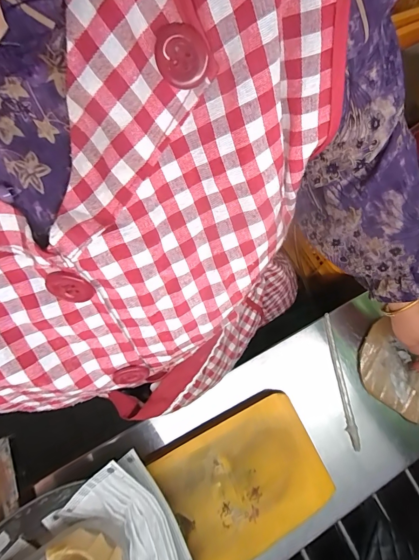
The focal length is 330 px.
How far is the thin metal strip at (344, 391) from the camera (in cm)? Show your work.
Opposite edges: (324, 316), (358, 451)
Real size: about 21.2 cm
Size in the image = sqrt((358 - 324)^2 + (451 - 316)^2) = 139 px
Depth = focal length * real size / size in the image = 330 * 21.2 / 139 = 50.3 cm
